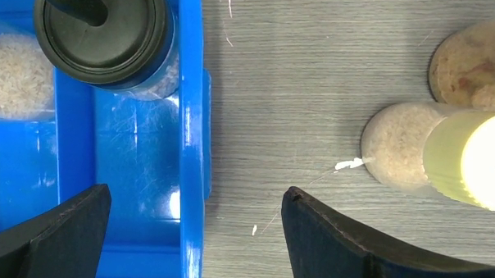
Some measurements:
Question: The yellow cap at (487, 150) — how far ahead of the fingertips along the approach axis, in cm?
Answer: ~1.8 cm

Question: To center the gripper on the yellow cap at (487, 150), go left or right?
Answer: right

